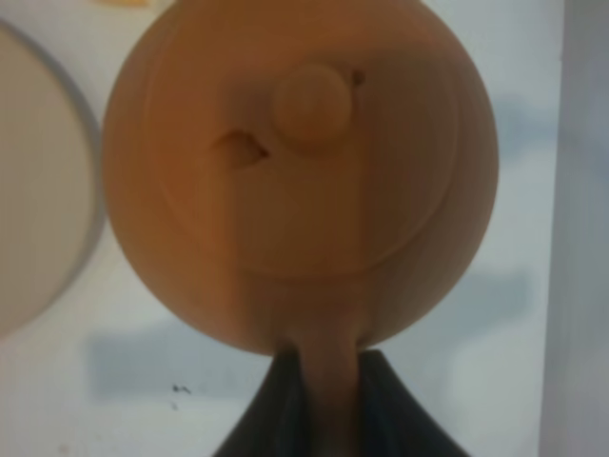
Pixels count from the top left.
the surface at (468, 410) depth (from camera)	28.8 centimeters.
foreground pick, the surface at (508, 436) vs the surface at (71, 366)	The surface at (71, 366).
foreground pick, the surface at (88, 134) vs the surface at (417, 344)	The surface at (88, 134).
